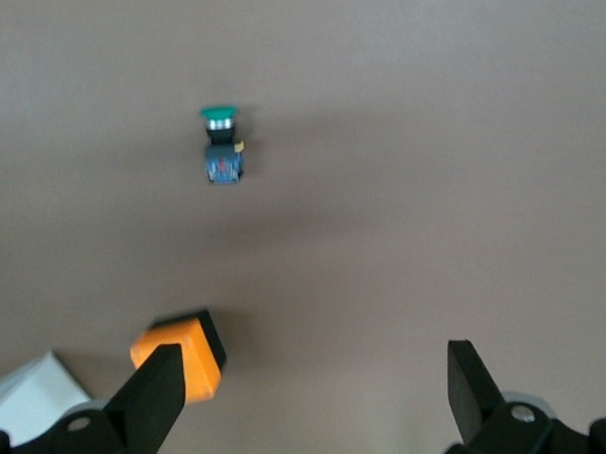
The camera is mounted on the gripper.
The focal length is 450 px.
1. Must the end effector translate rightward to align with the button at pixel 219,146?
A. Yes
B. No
B
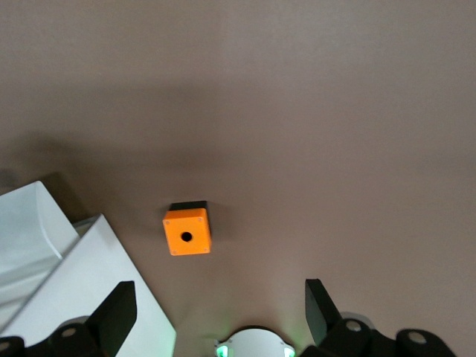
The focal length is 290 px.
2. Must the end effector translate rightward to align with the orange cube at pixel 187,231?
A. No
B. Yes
A
